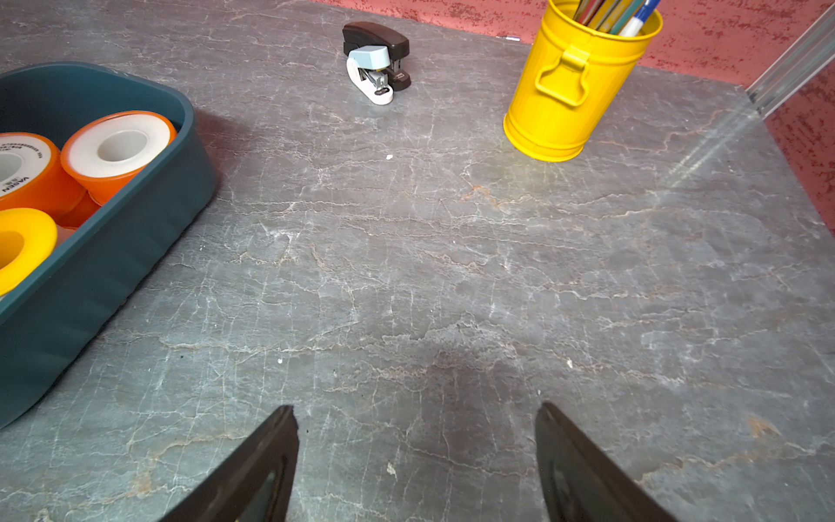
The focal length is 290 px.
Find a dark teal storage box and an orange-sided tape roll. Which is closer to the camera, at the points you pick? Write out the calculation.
Dark teal storage box: pixel (74, 278), depth ≈ 16.5 cm
Orange-sided tape roll: pixel (117, 144), depth ≈ 21.9 cm
Compare the depths: 16.5 < 21.9
Answer: dark teal storage box
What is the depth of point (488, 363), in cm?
20.8
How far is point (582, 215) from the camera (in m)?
0.28
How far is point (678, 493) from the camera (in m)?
0.18
